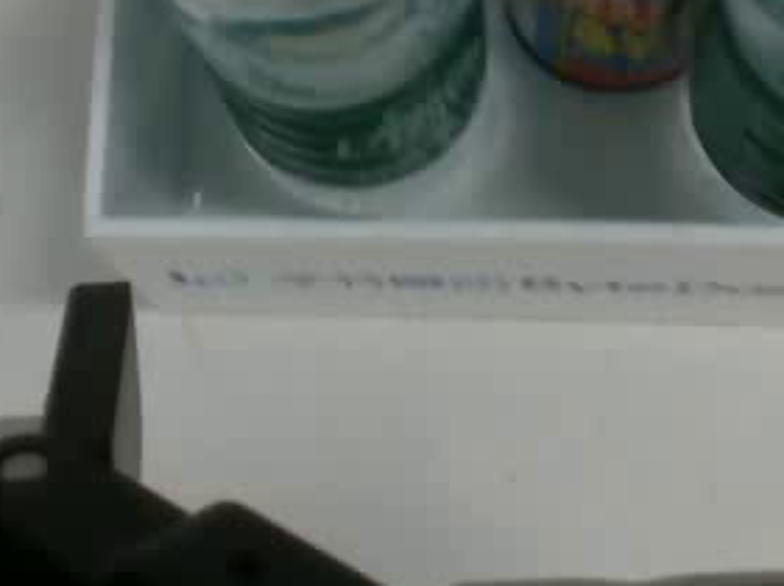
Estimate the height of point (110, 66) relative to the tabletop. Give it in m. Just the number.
0.080
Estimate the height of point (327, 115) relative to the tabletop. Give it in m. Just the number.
0.090
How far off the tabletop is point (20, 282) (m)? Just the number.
0.000
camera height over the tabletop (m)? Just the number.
0.400
